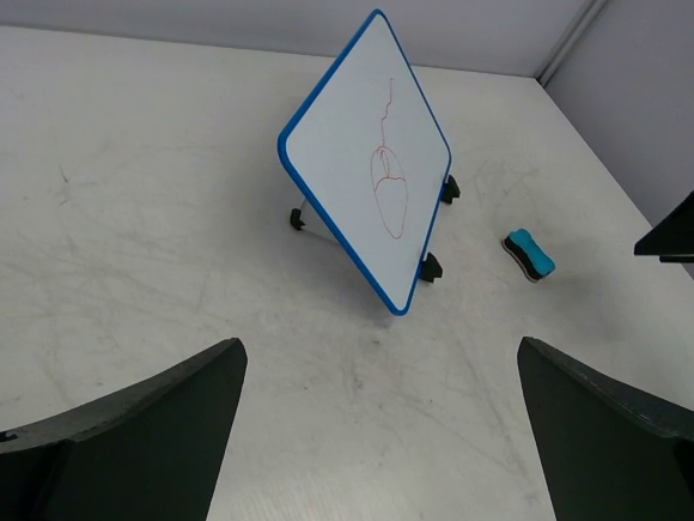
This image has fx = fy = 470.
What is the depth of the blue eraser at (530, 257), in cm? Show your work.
Real span ≈ 7.2 cm
Opposite edges: (511, 234), (546, 276)
Span in the image = sqrt((546 - 511)^2 + (276 - 234)^2) = 55 px
Distance = focal length * real span / span in the image = 470 * 7.2 / 55 = 61.5 cm
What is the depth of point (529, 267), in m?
0.61
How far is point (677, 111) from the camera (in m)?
0.80
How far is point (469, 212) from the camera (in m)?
0.64
